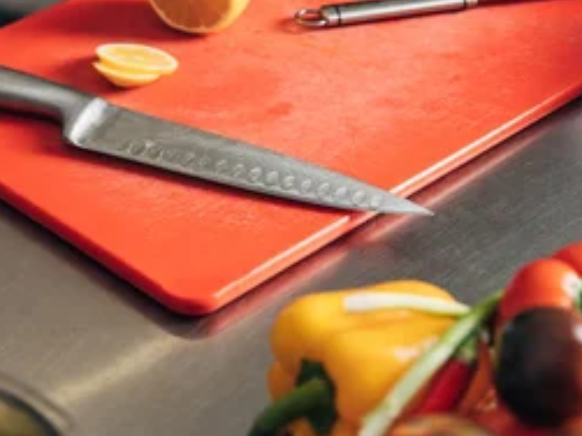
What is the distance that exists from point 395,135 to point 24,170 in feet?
0.89

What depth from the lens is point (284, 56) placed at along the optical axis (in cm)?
119

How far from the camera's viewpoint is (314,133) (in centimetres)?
110

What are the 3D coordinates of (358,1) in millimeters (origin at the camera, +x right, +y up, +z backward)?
(56, 180, -1260)

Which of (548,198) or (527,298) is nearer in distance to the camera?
(527,298)

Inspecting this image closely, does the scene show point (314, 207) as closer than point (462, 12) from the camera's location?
Yes

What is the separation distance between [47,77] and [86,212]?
18cm

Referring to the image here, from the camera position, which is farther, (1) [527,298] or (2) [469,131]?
(2) [469,131]

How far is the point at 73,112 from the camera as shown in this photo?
1.07 metres

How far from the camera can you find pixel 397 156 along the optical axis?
1084 millimetres

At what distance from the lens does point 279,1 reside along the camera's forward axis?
1267 mm

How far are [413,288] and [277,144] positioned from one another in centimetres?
34

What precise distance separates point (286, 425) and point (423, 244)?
316mm

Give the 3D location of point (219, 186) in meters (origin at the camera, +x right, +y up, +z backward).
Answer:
(-0.05, 0.02, -1.04)

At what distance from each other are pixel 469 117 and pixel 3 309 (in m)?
0.39

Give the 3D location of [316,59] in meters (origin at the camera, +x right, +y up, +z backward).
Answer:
(0.02, 0.12, -1.19)

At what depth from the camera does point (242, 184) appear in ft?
3.39

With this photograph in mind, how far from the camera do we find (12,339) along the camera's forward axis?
922mm

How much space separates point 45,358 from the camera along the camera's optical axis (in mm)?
913

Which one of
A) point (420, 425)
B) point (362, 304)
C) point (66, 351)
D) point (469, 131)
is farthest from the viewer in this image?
point (469, 131)

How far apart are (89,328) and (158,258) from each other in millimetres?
67

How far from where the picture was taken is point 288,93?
3.75 ft

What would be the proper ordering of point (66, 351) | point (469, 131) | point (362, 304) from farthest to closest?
point (469, 131)
point (66, 351)
point (362, 304)
